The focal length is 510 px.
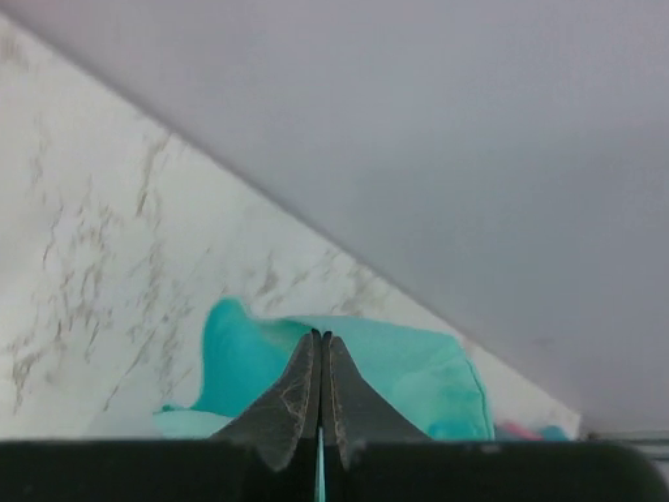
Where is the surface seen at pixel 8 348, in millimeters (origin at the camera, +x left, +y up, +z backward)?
(270, -81, -412)

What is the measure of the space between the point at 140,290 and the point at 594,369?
493mm

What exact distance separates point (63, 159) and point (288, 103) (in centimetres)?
22.5

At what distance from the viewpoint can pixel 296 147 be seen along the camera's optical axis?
1.619ft

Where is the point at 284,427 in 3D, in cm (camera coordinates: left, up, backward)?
(0.8, -2.8, -8.0)

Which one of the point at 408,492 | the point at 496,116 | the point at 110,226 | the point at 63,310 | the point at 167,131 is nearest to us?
the point at 408,492

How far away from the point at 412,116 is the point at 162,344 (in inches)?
11.78

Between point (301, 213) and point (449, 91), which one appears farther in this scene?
point (301, 213)

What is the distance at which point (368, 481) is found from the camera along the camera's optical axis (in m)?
0.032

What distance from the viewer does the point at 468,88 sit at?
367mm

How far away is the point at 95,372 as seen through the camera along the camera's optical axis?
1.425ft

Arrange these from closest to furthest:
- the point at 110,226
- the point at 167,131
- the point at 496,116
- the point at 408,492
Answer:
the point at 408,492 < the point at 496,116 < the point at 110,226 < the point at 167,131

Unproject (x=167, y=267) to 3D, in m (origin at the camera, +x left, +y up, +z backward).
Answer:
(0.163, -0.017, -0.493)

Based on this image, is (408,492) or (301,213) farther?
(301,213)

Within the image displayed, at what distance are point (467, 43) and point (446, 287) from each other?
289 mm

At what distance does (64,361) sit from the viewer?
0.426 m

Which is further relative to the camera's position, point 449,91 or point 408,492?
point 449,91

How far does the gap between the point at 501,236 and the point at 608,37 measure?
0.658 ft

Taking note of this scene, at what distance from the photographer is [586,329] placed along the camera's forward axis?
0.521 metres

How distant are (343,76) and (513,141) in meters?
0.139

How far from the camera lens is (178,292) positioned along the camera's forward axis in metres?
0.490

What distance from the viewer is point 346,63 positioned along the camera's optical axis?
1.295 feet

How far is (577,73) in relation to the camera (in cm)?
32.6
